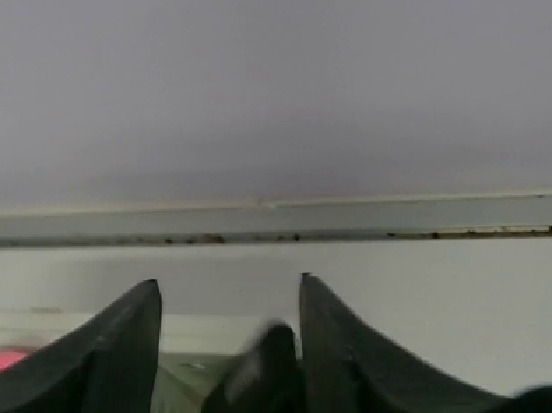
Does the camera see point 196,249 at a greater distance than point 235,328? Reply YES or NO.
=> YES
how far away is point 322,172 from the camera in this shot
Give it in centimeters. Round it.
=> approximately 37 cm
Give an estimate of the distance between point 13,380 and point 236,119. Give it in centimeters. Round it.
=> approximately 26 cm
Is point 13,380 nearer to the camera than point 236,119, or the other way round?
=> point 13,380
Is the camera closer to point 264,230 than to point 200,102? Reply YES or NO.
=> NO
